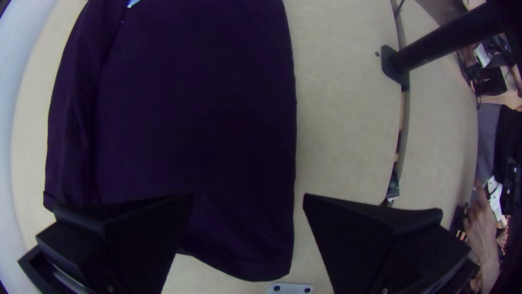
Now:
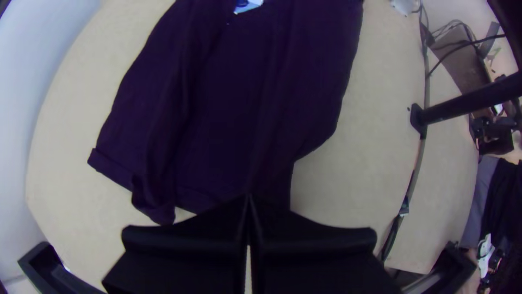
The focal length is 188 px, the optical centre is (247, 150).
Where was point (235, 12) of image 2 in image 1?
[128, 6]
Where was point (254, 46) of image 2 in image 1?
[147, 34]
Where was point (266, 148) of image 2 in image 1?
[172, 155]
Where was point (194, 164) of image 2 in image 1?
[112, 189]
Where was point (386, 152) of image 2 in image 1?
[354, 120]
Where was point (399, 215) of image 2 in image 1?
[387, 199]
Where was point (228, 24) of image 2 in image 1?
[122, 22]
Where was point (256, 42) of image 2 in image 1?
[150, 29]
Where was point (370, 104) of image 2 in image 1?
[316, 58]
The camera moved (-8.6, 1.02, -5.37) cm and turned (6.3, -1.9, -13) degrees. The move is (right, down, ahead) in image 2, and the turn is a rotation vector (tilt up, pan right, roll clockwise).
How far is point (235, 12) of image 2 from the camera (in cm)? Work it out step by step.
Match in image 1: (128, 6)
Lens distortion: too large to triangulate
Estimated depth ≈ 23.6 cm
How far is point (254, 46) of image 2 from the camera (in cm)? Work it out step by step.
Match in image 1: (147, 34)
Lens distortion: too large to triangulate
Estimated depth ≈ 23.0 cm
